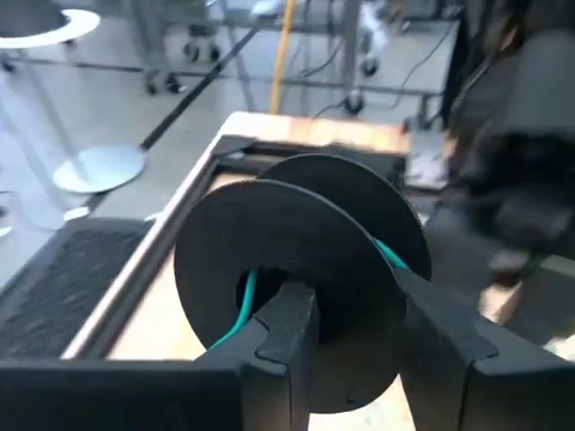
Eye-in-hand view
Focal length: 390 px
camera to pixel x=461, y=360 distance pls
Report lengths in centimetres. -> 6cm
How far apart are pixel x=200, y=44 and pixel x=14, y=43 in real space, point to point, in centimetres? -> 153cm
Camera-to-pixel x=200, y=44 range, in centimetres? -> 272cm
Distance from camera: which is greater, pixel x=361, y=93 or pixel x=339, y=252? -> pixel x=361, y=93
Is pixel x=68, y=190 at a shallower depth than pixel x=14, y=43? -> no
